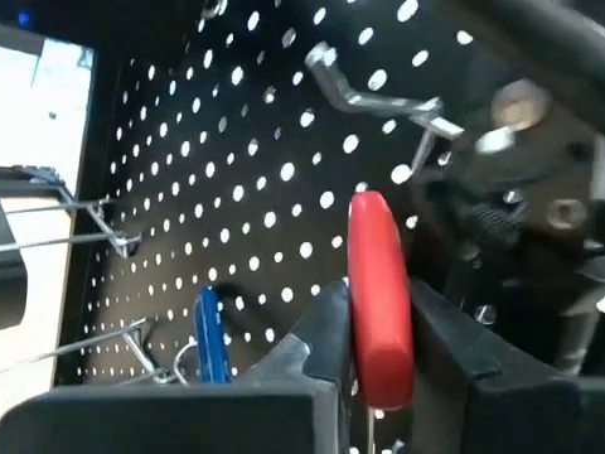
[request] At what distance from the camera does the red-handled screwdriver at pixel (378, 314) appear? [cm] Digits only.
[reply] 8
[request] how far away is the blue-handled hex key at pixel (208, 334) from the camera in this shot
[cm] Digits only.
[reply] 20
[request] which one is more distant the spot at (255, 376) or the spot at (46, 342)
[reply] spot at (46, 342)
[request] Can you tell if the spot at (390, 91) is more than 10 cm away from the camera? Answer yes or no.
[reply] yes
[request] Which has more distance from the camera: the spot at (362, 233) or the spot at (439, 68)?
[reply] spot at (439, 68)
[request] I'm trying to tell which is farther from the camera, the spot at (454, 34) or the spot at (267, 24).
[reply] spot at (267, 24)
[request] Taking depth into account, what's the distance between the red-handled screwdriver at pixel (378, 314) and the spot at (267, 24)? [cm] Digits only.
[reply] 15
